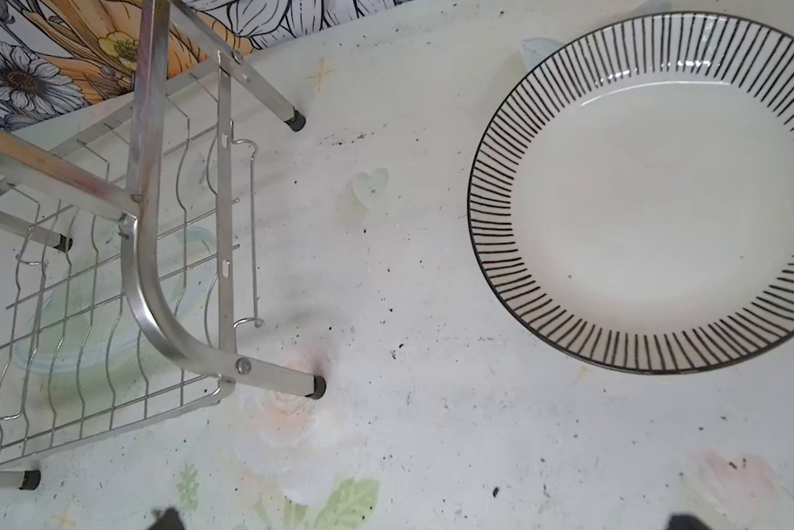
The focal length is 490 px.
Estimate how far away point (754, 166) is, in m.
0.273
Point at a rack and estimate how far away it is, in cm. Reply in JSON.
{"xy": [87, 247], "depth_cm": 52.3}
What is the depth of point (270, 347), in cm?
38.3
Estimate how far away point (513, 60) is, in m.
0.374
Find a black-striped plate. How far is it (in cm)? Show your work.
Pixel: (676, 187)
Endpoints: (675, 13), (675, 372)
Apparent size = 372 - 13 = 359 px
Actual size ≈ 19.8 cm
Distance from the camera = focal length * actual size / apparent size = 490 * 19.8 / 359 = 27.0 cm
